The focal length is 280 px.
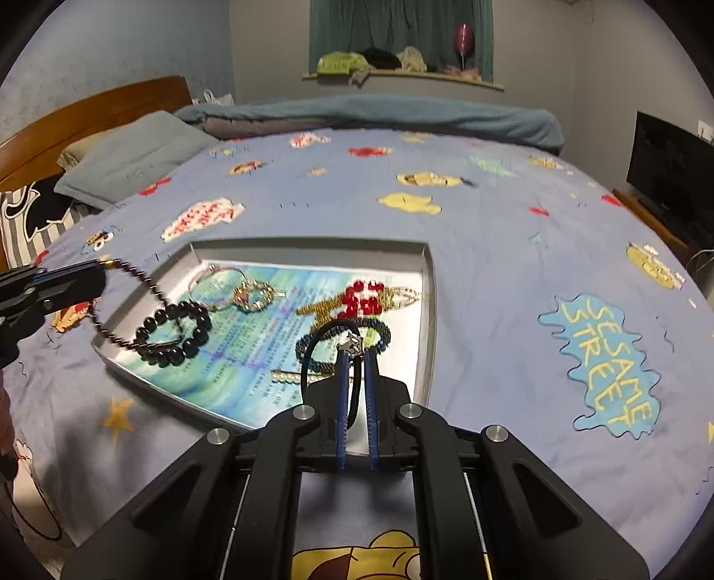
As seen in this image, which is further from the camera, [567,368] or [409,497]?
[567,368]

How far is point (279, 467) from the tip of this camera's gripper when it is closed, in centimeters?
7.5

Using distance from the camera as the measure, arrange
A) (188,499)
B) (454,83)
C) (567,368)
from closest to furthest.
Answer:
(188,499) < (567,368) < (454,83)

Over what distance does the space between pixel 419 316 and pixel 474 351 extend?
0.053 metres

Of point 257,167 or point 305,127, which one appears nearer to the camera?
point 257,167

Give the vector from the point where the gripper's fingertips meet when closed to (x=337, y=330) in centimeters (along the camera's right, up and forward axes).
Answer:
(-1.4, 0.7, 8.4)

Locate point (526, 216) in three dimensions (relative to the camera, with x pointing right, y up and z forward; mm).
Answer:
(275, 121, 361)

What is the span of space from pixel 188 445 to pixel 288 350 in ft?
0.354

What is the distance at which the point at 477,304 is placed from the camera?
0.745 feet

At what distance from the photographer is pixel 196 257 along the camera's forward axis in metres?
0.318

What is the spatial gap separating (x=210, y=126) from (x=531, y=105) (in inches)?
90.85

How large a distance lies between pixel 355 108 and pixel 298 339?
1093 mm

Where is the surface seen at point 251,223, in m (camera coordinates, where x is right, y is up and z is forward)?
(-0.156, 0.105, 0.391)

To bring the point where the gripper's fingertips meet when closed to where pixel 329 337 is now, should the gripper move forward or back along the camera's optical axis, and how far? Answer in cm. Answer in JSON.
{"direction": "forward", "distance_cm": 8.3}

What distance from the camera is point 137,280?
0.304 m

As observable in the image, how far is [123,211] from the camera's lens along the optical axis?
507mm

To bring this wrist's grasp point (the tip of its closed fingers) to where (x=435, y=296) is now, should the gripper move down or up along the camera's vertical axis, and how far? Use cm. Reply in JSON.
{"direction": "up", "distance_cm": 3.4}

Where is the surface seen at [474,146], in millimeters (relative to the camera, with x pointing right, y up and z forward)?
(406, 493, 766)

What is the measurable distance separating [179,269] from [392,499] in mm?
330

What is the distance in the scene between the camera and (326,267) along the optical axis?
0.282 m

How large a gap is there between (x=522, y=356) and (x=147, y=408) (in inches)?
11.92

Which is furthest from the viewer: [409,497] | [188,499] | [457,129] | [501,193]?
[457,129]

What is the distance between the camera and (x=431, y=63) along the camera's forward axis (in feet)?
5.748

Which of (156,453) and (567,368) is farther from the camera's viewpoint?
(567,368)

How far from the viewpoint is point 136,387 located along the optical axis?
0.174 meters

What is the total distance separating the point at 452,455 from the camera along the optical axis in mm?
60

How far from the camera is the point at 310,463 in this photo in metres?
0.065
